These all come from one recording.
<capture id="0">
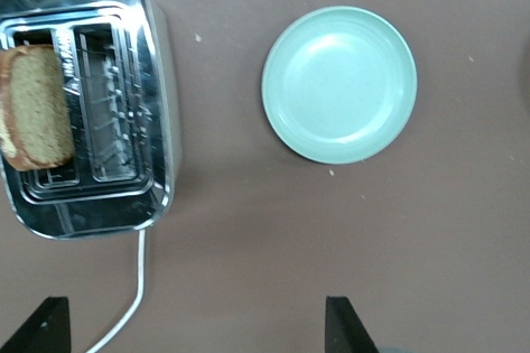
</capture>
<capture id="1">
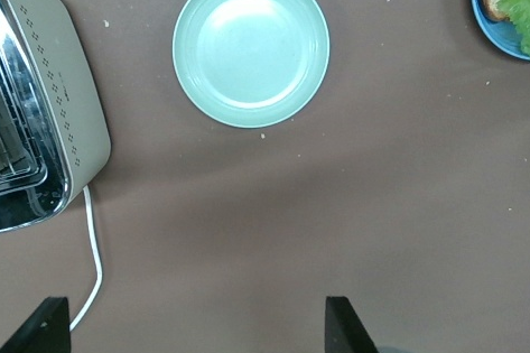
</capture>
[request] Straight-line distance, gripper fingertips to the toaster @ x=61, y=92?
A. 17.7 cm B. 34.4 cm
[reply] B. 34.4 cm
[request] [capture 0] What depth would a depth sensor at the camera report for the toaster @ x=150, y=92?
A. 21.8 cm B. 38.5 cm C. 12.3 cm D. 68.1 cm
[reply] B. 38.5 cm
